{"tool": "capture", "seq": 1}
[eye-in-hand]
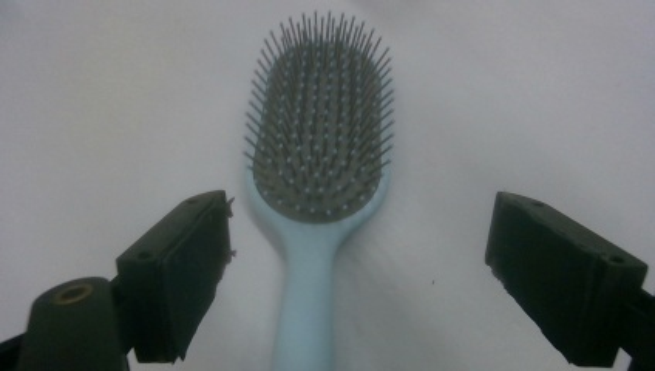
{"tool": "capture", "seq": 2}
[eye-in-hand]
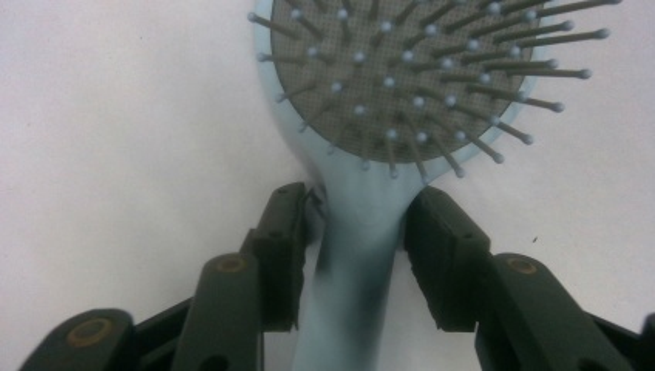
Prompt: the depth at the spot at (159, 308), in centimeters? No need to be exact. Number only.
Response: 12

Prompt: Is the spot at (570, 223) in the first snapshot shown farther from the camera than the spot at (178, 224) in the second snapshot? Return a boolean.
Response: False

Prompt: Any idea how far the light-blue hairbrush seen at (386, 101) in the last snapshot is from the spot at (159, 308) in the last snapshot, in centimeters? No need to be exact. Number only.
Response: 11

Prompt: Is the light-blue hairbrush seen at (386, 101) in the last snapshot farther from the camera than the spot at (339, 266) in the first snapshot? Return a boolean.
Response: False

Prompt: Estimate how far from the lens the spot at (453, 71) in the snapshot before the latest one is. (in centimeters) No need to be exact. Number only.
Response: 21

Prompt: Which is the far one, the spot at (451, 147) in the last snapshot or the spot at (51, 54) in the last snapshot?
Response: spot at (51, 54) in the last snapshot

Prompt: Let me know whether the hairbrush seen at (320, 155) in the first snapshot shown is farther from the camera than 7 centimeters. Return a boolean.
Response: True

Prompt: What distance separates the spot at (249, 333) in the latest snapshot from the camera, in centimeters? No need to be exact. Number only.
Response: 5

